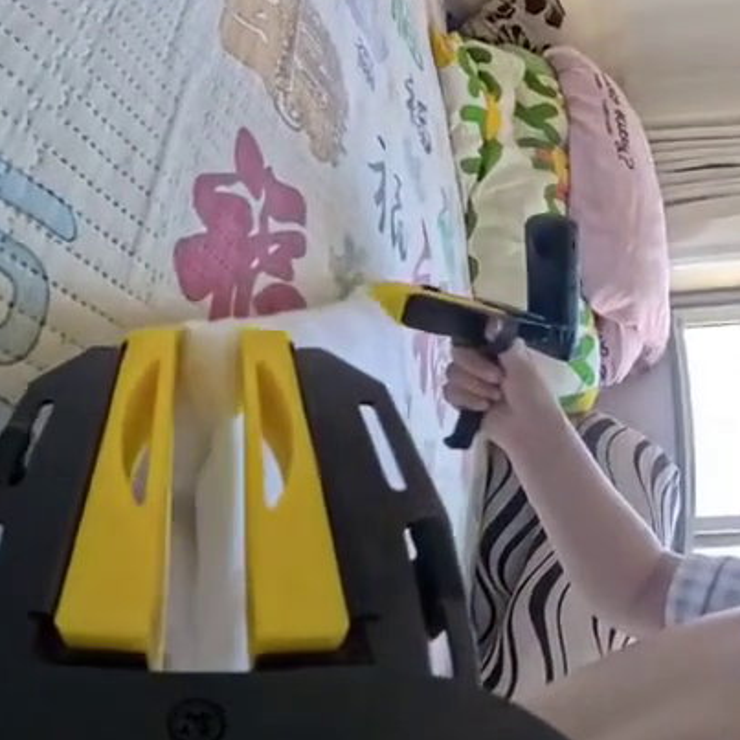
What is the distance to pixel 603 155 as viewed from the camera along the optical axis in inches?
54.14

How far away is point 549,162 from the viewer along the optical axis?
1343mm

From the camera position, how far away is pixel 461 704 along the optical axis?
5.6 centimetres

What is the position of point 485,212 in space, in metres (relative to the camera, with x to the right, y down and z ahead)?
(0.292, -0.369, 1.223)

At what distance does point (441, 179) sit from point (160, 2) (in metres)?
0.765

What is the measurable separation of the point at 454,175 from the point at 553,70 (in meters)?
0.789

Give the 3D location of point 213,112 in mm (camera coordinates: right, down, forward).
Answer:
(-84, -149, 264)

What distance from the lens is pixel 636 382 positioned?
1670 millimetres

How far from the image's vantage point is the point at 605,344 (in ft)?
4.676

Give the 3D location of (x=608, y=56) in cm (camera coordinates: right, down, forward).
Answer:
(117.8, -133.7, 200.8)

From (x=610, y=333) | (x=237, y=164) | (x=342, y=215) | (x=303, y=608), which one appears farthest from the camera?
(x=610, y=333)

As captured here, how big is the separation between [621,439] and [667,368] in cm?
61.4

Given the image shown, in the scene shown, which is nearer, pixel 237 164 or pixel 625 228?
pixel 237 164

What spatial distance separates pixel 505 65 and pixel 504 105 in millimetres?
155

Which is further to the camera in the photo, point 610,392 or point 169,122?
point 610,392

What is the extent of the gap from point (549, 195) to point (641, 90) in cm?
134.6

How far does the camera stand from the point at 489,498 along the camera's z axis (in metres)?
1.390

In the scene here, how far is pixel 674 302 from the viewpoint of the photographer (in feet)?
6.572

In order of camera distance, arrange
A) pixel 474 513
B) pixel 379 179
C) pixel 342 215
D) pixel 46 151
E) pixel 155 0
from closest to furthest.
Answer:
pixel 46 151, pixel 155 0, pixel 342 215, pixel 379 179, pixel 474 513

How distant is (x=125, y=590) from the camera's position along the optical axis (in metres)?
0.062

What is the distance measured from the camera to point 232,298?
27.1cm

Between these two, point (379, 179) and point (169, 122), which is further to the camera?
point (379, 179)

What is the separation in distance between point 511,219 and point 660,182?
1097mm
